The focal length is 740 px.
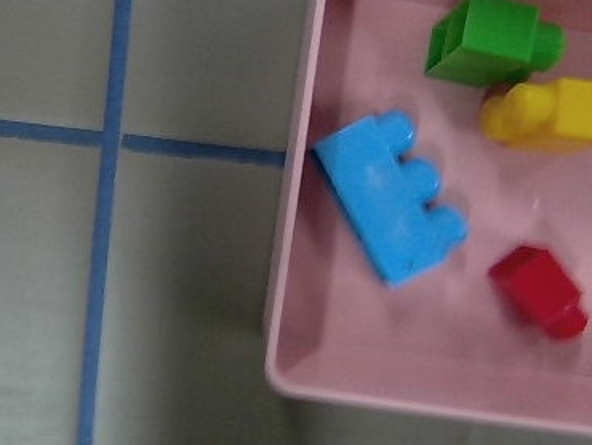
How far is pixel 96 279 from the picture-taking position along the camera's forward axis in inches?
17.30

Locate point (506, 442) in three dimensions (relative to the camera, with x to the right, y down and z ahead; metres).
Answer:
(0.131, 0.138, 0.480)

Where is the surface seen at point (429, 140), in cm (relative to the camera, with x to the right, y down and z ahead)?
(8.1, -5.1, 46.5)

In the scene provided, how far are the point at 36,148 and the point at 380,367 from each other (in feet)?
0.786

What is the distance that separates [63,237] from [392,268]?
19.5 cm

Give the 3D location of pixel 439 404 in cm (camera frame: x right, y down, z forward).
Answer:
(6.9, 8.8, 36.9)

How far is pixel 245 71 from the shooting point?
45.0cm

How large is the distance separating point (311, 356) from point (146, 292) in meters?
0.106

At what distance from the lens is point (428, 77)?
464mm

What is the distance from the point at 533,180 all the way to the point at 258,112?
17.6 centimetres

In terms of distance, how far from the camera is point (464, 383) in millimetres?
422

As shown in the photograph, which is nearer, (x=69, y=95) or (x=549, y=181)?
(x=69, y=95)

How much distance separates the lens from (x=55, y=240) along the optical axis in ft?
1.429

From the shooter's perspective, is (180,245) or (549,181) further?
(549,181)

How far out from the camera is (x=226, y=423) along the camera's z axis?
453mm

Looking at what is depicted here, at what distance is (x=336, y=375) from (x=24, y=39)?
0.266 metres

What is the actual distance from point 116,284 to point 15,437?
0.364ft

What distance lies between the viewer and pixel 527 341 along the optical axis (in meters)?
0.477

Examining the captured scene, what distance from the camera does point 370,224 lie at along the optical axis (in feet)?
1.394

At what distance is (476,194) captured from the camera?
1.541ft
